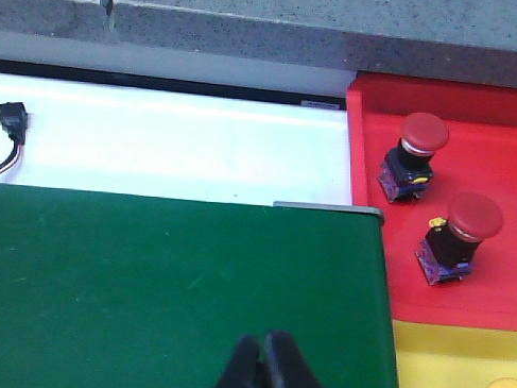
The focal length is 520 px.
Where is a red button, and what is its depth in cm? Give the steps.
Pixel: (424, 130)
Edges: (401, 132), (448, 132)
Size in pixels = 448 - 401 = 47 px
Physical size ≈ 3.5 cm
Depth = focal length · physical size / size in pixels = 520 · 3.5 / 47 = 38.7 cm
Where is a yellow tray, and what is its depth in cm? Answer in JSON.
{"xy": [447, 361], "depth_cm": 38.0}
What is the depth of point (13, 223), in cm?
33.5
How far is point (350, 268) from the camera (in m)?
0.341
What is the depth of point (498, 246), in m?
0.441
